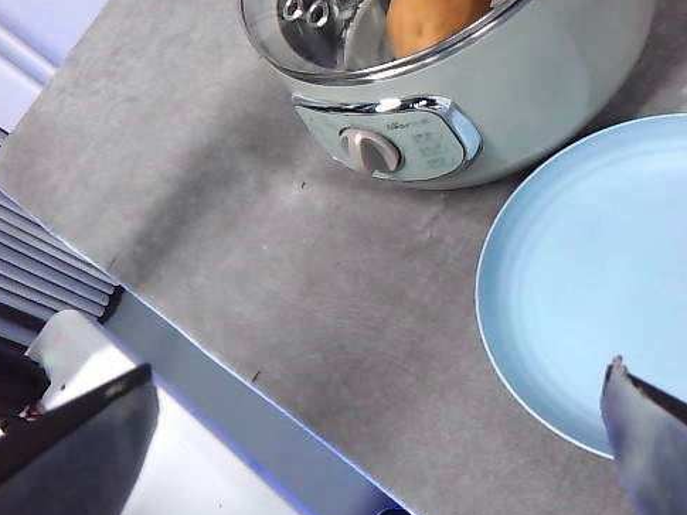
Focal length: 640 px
Input: Camera-to-point (638,331) range? Report lengths in inches.
Output: 13.5
Input: How far off is point (554,420) from whoever took this picture? Report lengths in inches.
Output: 13.2
Input: Distance, point (401,456) to point (638,331)? Report lengths in inches.
Output: 6.1
Input: What depth does the camera see point (254,262) at? Report lengths in inches.
Output: 20.4
Input: Is point (34,74) located more distant from the camera compared to point (401,456)? Return a boolean.
Output: True
Input: Depth of point (680,160) from the viewer? Report lengths in inches.
Output: 14.4
